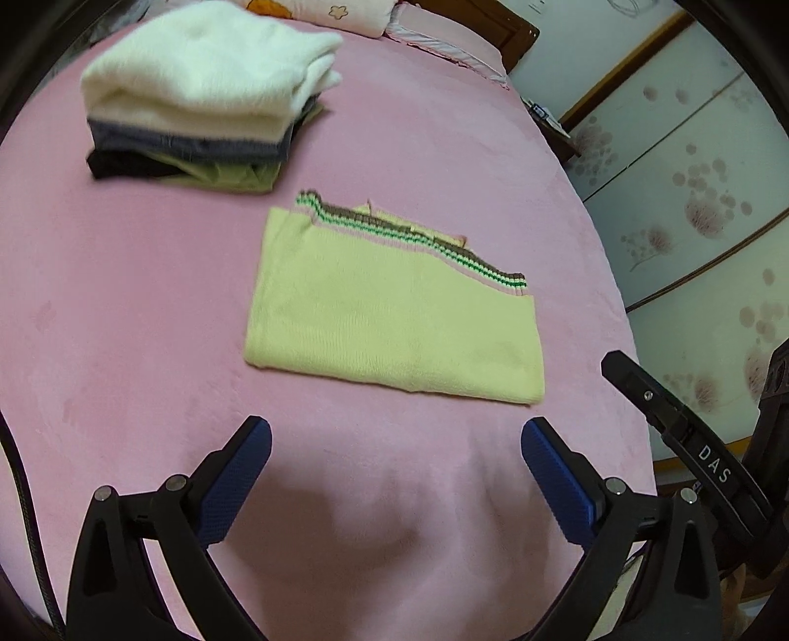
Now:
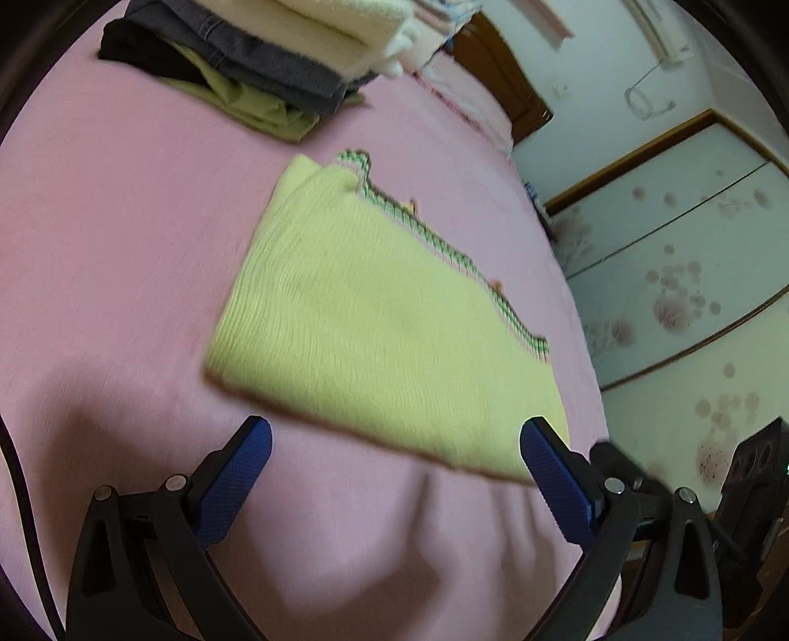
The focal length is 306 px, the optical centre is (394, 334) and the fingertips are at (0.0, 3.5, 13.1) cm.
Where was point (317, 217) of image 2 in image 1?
[285, 262]
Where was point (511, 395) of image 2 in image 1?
[481, 334]
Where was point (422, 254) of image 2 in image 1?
[371, 250]
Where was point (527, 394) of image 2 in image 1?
[502, 329]
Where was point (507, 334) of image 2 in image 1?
[472, 282]
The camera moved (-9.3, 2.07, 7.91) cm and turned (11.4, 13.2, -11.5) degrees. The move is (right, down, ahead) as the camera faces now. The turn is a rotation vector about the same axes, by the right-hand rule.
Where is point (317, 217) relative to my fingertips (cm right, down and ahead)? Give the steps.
Match in image 1: (285, 262)
Lens distortion: small
With the camera's turn undone = (285, 262) rotated by (-11.4, -13.2, 11.5) degrees = (215, 291)
Parallax in x = 215 − 317 = -102 px
Pixels from centre = 215 − 394 = -179 px
Depth = (focal length × move right − pixels from centre × move ahead) / parallax = (306 × (-9.3) − (-179) × 7.91) / (-102) = (-2845.8 − (-1415.89)) / (-102) = -1429.91 / (-102) = 14.0 cm
Right of the camera ≈ -3.8 cm
Down from the camera ≈ -5.8 cm
Offset = (right, down, depth) − fingertips = (-3.8, -5.8, 14.0) − (0.0, 3.5, 13.1) = (-3.8, -9.3, 0.9) cm
Between the fingers? no
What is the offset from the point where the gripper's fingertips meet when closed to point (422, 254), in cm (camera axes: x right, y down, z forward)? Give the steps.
Match in image 1: (371, 250)
Lens distortion: small
With the camera's turn undone = (371, 250) rotated by (-11.4, -13.2, 11.5) degrees = (312, 301)
Parallax in x = 312 − 422 = -110 px
Pixels from centre = 312 − 394 = -82 px
Depth = (focal length × move right − pixels from centre × move ahead) / parallax = (306 × (-9.3) − (-82) × 7.91) / (-110) = (-2845.8 − (-648.62)) / (-110) = -2197.18 / (-110) = 20.0 cm
Right of the camera ≈ 1.9 cm
Down from the camera ≈ -5.4 cm
Offset = (right, down, depth) − fingertips = (1.9, -5.4, 20.0) − (0.0, 3.5, 13.1) = (1.9, -8.9, 6.9) cm
Between the fingers? no
